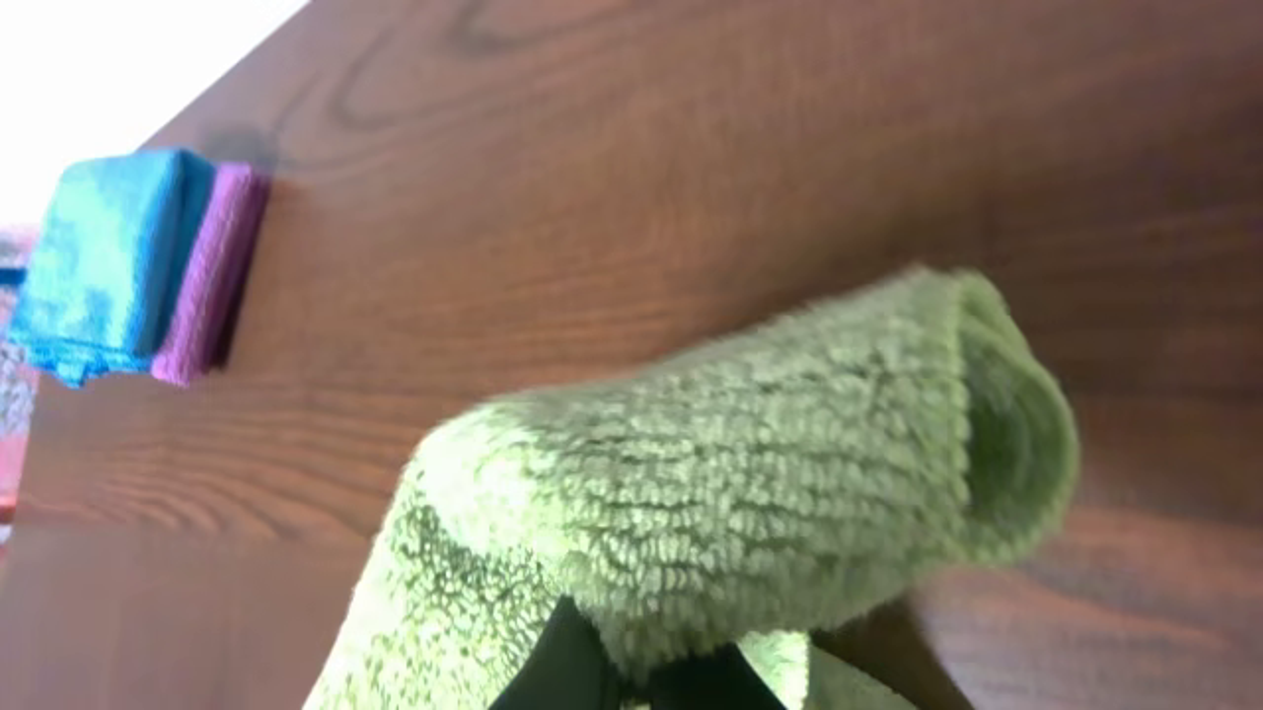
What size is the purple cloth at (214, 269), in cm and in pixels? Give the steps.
Real size ≈ 14.1 cm
Endpoints: (177, 383), (249, 168)
Apparent size = sqrt((249 - 177)^2 + (383 - 168)^2) = 227 px
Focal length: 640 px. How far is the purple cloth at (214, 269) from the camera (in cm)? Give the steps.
Distance from the camera = focal length * real size / apparent size = 640 * 14.1 / 227 = 39.8 cm
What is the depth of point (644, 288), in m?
0.218
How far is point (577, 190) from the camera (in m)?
0.246
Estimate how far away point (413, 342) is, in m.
0.294
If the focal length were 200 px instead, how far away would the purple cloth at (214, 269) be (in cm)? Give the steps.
Distance from the camera = focal length * real size / apparent size = 200 * 14.1 / 227 = 12.4 cm
